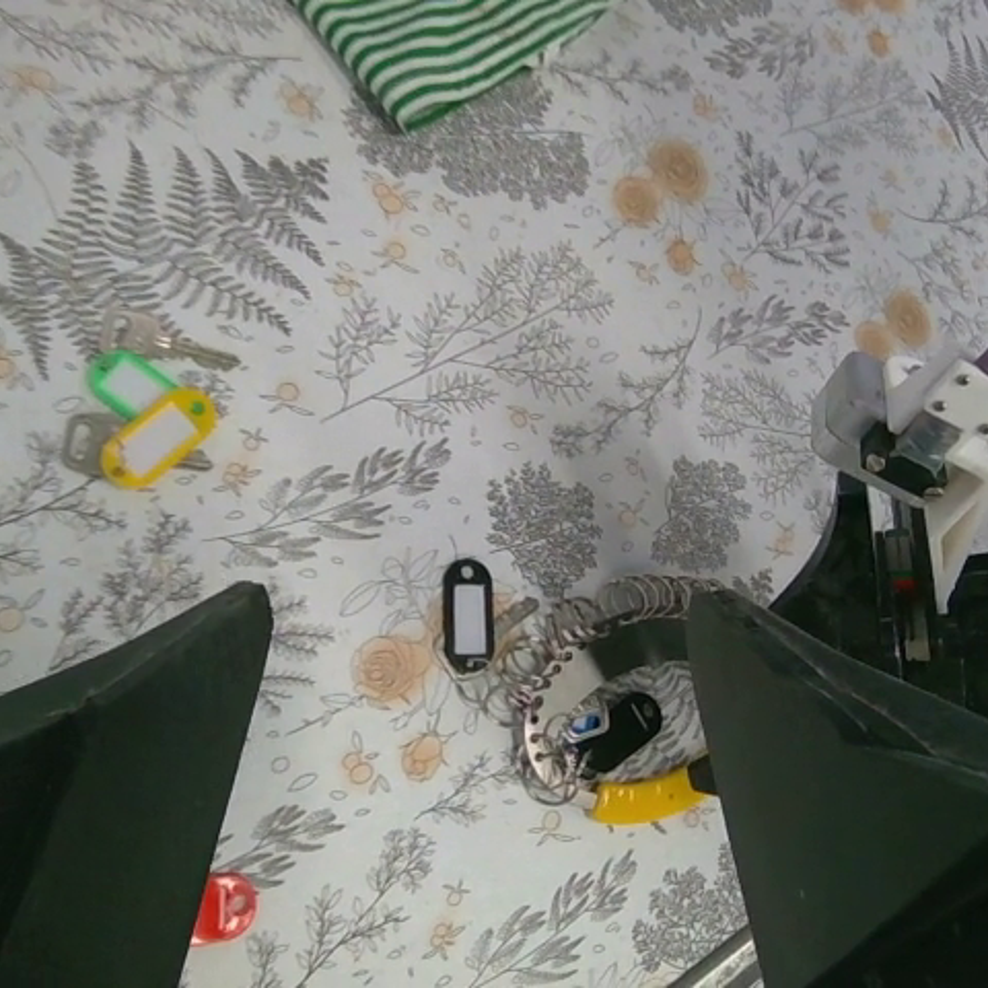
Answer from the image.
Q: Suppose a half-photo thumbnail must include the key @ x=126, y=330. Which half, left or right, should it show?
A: left
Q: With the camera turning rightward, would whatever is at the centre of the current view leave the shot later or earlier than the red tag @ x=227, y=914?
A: later
